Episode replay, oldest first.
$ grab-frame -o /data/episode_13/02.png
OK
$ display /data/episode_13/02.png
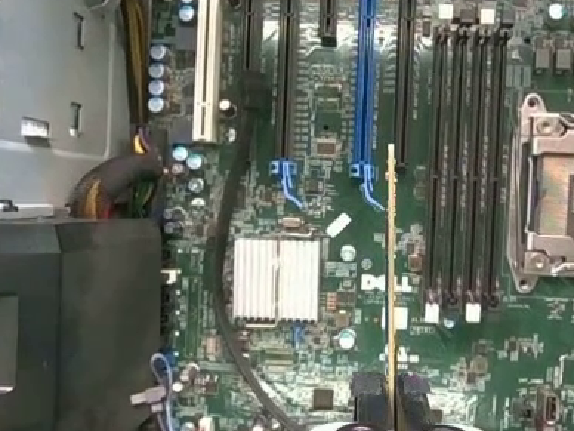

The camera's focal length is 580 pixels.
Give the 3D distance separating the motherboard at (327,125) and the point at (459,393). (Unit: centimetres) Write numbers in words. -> sixteen centimetres
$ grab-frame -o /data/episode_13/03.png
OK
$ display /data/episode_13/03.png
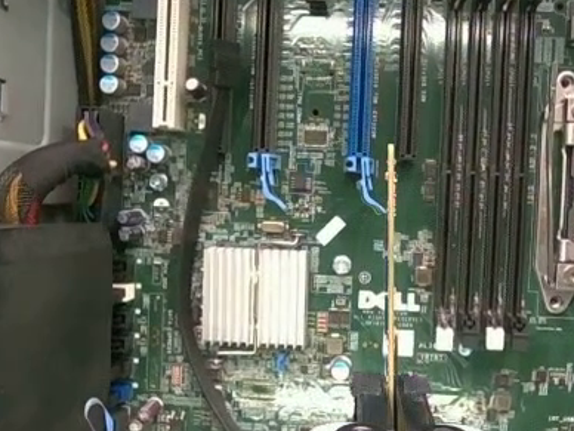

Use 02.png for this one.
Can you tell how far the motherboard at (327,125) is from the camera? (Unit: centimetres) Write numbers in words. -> thirty-one centimetres
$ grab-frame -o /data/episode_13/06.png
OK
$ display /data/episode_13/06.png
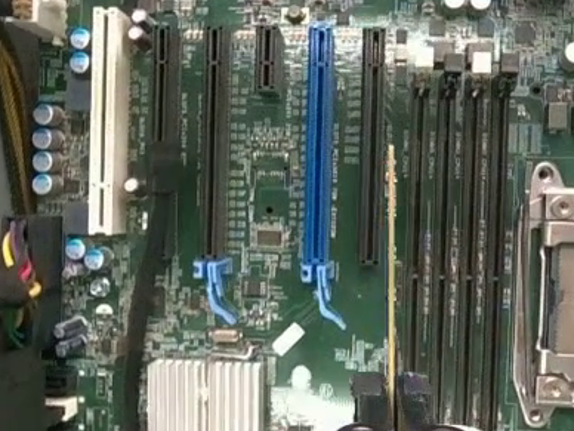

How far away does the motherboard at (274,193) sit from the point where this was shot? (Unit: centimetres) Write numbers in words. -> twenty-three centimetres
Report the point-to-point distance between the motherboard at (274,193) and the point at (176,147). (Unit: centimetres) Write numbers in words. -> four centimetres
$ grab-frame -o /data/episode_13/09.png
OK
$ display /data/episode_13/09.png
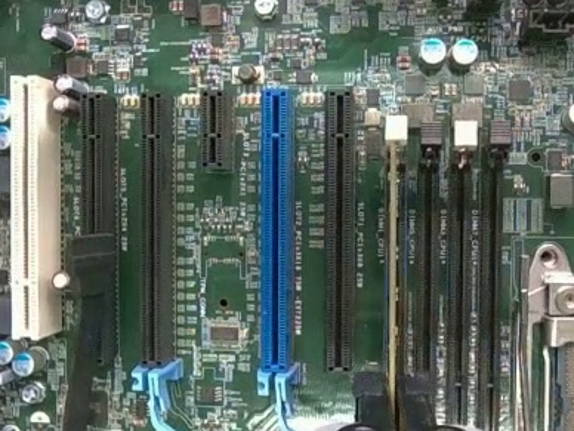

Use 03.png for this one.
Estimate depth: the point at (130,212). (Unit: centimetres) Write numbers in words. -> twenty-six centimetres
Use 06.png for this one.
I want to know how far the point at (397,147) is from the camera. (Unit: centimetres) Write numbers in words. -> twenty-two centimetres
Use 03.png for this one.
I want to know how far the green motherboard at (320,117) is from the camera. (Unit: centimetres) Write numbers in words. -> twenty-five centimetres
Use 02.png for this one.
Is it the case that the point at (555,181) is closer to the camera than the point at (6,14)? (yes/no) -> no
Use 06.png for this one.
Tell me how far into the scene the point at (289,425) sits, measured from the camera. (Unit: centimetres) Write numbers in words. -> twenty-three centimetres
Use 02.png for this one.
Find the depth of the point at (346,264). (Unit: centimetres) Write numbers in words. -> thirty-one centimetres
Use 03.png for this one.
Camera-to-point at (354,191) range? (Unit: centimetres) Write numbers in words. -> twenty-five centimetres
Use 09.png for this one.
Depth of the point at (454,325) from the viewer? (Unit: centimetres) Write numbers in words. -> eighteen centimetres
